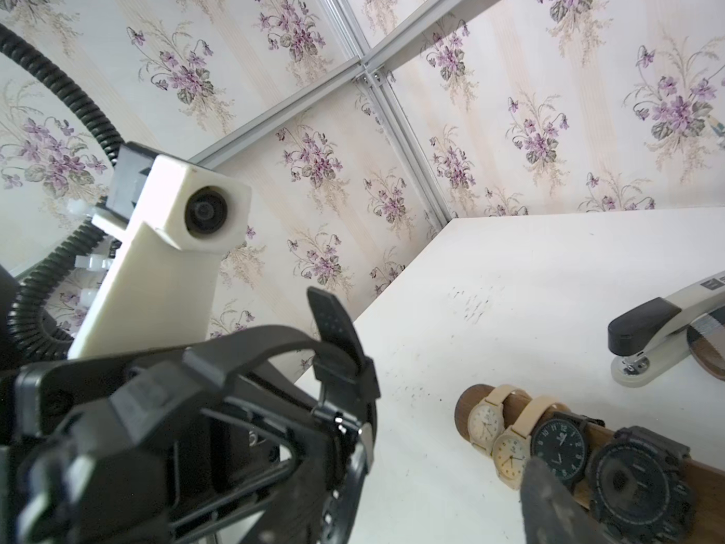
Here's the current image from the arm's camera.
> depth of the surface at (318, 190)
a) 494 mm b) 773 mm
b
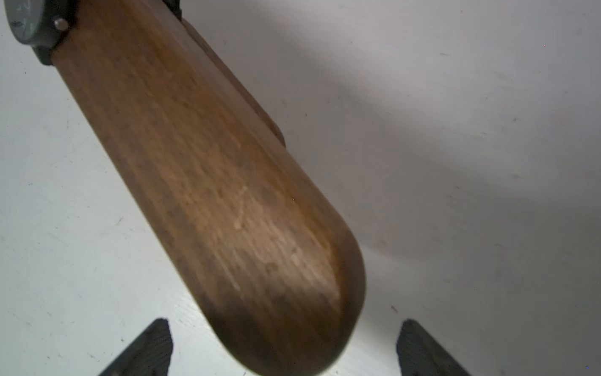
> depth of the surface at (544, 375)
a) 283 mm b) 136 mm
b
